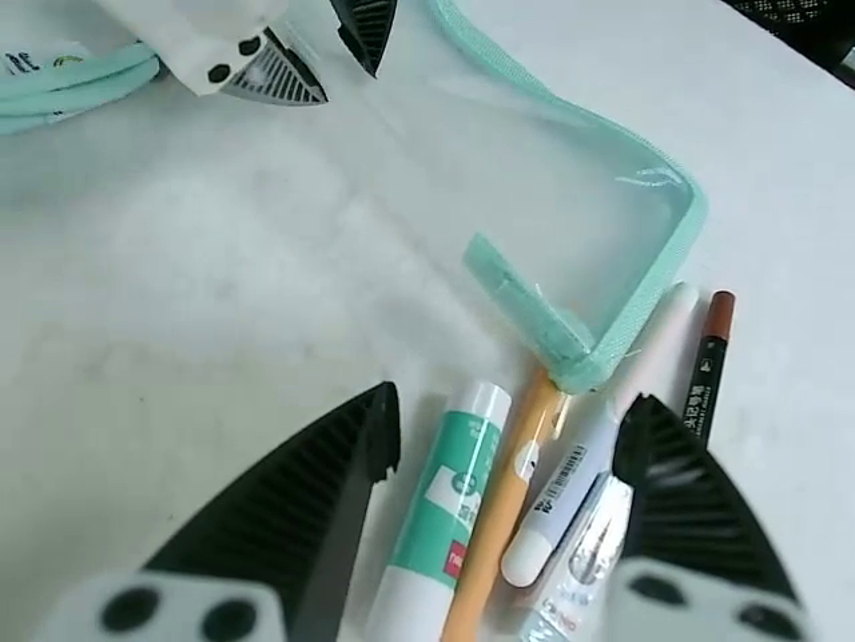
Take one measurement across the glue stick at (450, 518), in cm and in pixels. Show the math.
True size ≈ 1.9 cm
Edge pixels: (411, 507), (474, 525)
Apparent size = √((474 - 411)² + (525 - 507)²) = 66 px
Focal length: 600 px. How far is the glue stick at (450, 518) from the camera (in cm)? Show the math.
Depth = focal length · true size / apparent size = 600 · 1.9 / 66 = 17.3 cm
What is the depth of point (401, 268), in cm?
21.9
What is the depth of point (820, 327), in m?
0.278
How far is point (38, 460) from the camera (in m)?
0.160
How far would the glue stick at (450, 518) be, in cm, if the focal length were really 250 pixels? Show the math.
Depth = focal length · true size / apparent size = 250 · 1.9 / 66 = 7.2 cm
